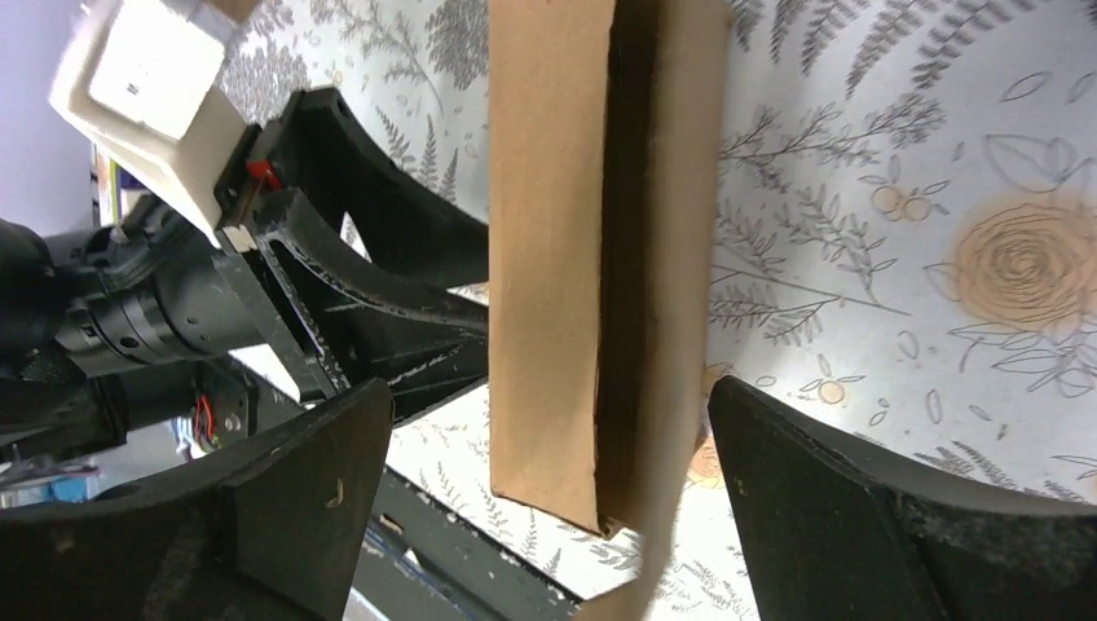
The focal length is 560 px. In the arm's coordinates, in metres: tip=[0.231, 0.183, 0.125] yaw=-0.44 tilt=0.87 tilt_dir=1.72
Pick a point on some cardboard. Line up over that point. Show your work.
Cardboard: at (603, 136)
Spot straight below the gripper: (596, 364)
Error right in the picture ~ 0.004 m
Error up in the picture ~ 0.066 m
Picture right, in the arm's axes = (cos(yaw), sin(yaw)) = (cos(-0.44), sin(-0.44)) = (0.905, -0.426)
Picture up, in the arm's axes = (-sin(yaw), cos(yaw)) = (0.426, 0.905)
Move = error right * picture right + error up * picture up = 0.004 * (0.905, -0.426) + 0.066 * (0.426, 0.905) = (0.032, 0.058) m
New position = tip + move = (0.231, 0.183) + (0.032, 0.058) = (0.263, 0.241) m
Length of the move = sqrt(0.032**2 + 0.058**2) = 0.066 m
Lined up already (within 0.02 m)? 0.066 >= 0.02, so no
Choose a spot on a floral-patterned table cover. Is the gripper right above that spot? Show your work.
Floral-patterned table cover: at (904, 304)
Spot straight below the gripper: (596, 364)
Error right in the picture ~ 0.076 m
Error up in the picture ~ 0.012 m
Picture right, in the arm's axes = (cos(yaw), sin(yaw)) = (cos(-0.44), sin(-0.44)) = (0.905, -0.426)
Picture up, in the arm's axes = (-sin(yaw), cos(yaw)) = (0.426, 0.905)
Move = error right * picture right + error up * picture up = 0.076 * (0.905, -0.426) + 0.012 * (0.426, 0.905) = (0.074, -0.022) m
New position = tip + move = (0.231, 0.183) + (0.074, -0.022) = (0.305, 0.161) m
Length of the move = sqrt(0.074**2 + (-0.022)**2) = 0.077 m
Lined up (within 0.02 m)? 0.077 >= 0.02, so no
